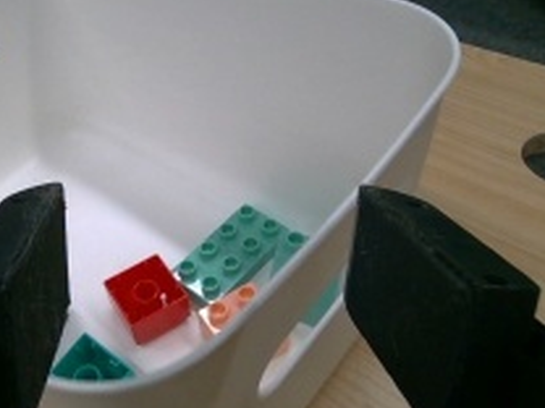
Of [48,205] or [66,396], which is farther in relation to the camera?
[66,396]

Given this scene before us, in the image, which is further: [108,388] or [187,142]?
[187,142]

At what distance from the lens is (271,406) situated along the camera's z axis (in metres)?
0.188

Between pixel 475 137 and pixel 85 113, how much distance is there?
0.827 feet

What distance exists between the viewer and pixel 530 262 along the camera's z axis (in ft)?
1.050

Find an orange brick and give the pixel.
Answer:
(231, 309)

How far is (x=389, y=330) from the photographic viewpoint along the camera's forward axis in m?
0.096

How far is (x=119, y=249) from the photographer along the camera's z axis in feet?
1.048

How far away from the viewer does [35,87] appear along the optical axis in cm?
35.1

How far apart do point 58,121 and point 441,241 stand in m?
0.336

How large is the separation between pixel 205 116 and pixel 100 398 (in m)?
0.223

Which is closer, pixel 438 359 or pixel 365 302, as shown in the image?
pixel 438 359

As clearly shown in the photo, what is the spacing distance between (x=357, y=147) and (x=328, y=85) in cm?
3.1

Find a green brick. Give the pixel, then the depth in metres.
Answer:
[242,247], 0.302 metres

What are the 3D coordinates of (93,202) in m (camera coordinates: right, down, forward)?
(-0.112, -0.001, 0.344)

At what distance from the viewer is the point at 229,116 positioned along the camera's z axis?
0.307m

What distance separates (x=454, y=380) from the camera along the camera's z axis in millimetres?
80

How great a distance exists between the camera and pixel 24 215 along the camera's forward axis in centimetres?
8.5

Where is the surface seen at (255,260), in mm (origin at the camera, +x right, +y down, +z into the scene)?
(-10, 29, 300)

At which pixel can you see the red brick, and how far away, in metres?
[148, 296], 0.282 metres
